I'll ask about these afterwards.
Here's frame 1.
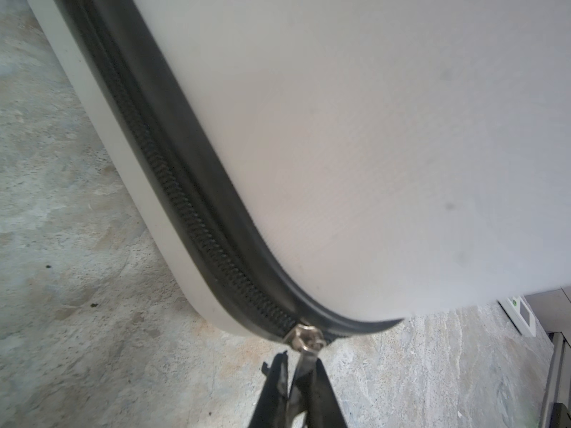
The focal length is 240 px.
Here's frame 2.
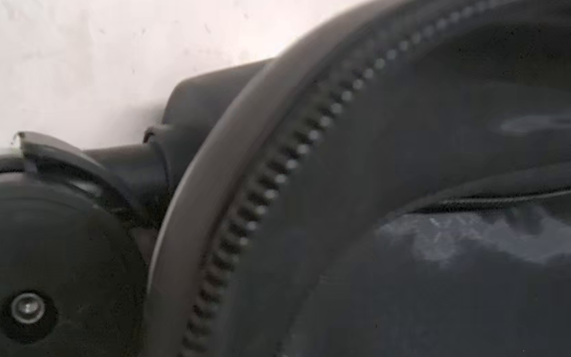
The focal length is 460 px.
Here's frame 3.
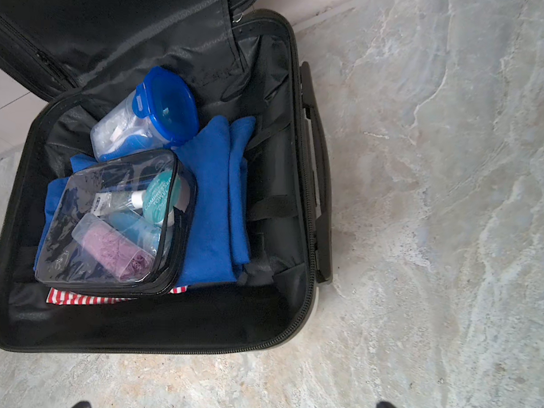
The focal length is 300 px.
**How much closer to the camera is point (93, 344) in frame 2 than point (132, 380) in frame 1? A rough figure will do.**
31 mm

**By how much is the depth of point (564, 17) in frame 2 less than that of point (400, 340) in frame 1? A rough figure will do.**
171 mm

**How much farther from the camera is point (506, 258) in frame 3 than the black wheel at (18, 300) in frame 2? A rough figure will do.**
194 mm

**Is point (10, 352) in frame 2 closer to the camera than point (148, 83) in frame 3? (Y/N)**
Y

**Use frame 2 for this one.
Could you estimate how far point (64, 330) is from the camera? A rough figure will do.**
96 mm

